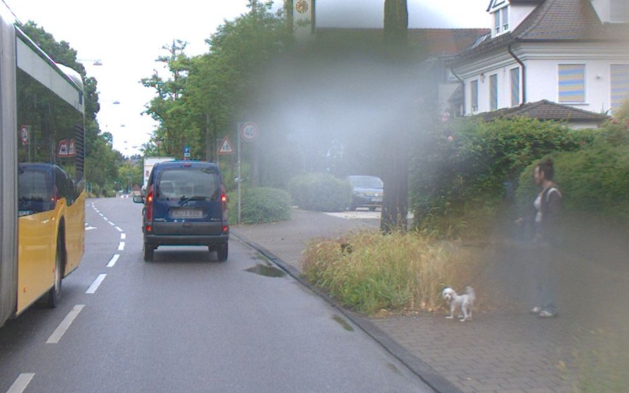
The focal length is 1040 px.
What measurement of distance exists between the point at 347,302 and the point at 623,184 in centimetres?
426

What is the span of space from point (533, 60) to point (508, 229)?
1600cm

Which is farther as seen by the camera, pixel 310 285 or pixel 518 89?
pixel 518 89

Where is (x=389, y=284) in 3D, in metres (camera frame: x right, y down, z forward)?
(0.84, 0.94, 11.89)

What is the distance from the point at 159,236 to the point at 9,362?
1019 centimetres

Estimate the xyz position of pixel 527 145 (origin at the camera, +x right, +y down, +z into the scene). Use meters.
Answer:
(5.04, -1.16, 25.23)

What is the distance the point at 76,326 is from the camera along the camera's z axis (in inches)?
425

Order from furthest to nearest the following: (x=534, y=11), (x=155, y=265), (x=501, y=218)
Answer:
(x=534, y=11) > (x=501, y=218) > (x=155, y=265)

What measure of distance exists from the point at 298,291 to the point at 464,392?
697cm

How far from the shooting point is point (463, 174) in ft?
82.9

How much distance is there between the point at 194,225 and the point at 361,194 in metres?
24.0

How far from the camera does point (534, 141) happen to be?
25.3m

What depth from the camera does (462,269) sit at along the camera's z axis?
11.9m

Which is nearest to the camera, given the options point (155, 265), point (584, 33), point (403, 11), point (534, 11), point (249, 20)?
point (403, 11)

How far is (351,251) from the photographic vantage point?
13.9m

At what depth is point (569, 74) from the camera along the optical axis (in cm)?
3989

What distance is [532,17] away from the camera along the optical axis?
138 feet

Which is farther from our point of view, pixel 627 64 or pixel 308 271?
pixel 627 64

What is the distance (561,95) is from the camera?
39.9 meters

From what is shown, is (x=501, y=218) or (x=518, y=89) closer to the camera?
(x=501, y=218)

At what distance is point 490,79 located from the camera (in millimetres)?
44092

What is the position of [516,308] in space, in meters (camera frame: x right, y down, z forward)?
(2.17, 1.15, 11.48)

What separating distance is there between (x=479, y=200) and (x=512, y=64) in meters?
17.1
